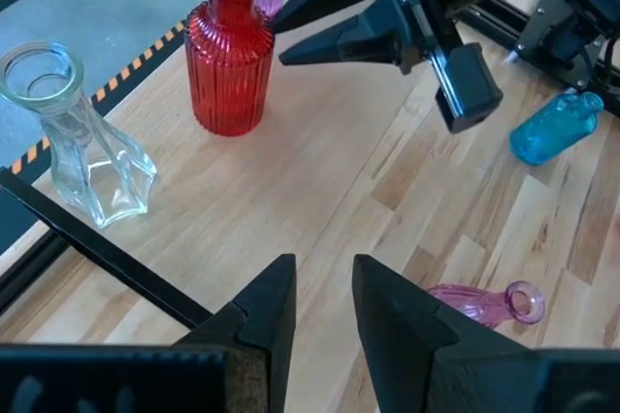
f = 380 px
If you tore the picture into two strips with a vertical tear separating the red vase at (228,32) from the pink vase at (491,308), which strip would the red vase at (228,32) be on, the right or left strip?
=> Left
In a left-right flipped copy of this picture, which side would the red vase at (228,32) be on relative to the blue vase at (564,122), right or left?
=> Right
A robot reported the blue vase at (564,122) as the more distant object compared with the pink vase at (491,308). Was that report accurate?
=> Yes
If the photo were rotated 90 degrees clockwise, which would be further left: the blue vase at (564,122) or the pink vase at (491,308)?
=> The pink vase
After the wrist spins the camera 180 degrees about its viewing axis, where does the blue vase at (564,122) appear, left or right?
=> Left
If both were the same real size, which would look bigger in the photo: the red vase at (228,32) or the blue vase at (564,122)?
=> The red vase
